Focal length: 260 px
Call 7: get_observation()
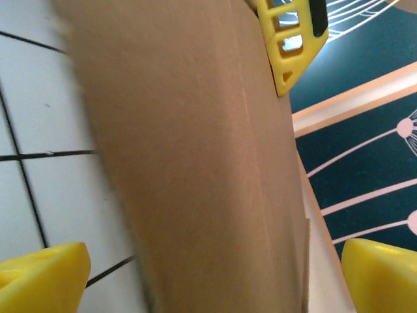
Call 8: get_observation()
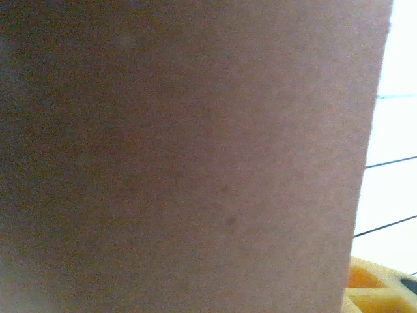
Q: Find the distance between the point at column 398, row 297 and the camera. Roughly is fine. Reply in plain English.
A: The depth of the point at column 398, row 297 is 6 centimeters.
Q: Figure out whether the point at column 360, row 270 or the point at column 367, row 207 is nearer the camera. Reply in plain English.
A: Of the point at column 367, row 207 and the point at column 360, row 270, the one in front from the camera's view is the point at column 360, row 270.
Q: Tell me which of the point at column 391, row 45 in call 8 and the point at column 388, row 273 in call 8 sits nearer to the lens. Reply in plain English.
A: In the comparison between the point at column 391, row 45 in call 8 and the point at column 388, row 273 in call 8, the closer to the camera is the point at column 388, row 273 in call 8.
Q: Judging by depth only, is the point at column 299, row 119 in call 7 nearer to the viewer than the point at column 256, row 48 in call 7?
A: Nope
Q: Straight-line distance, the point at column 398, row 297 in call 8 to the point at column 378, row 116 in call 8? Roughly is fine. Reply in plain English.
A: Between the point at column 398, row 297 in call 8 and the point at column 378, row 116 in call 8, the distance is 39 centimeters.
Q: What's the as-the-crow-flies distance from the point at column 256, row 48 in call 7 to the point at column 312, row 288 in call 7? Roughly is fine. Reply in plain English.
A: The point at column 256, row 48 in call 7 and the point at column 312, row 288 in call 7 sit about 51 centimeters from each other.
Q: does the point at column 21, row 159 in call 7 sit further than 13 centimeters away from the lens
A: Yep
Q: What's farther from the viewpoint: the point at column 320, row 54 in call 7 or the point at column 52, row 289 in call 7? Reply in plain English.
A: From the camera's viewpoint, the farther of the point at column 320, row 54 in call 7 and the point at column 52, row 289 in call 7 is the point at column 320, row 54 in call 7.
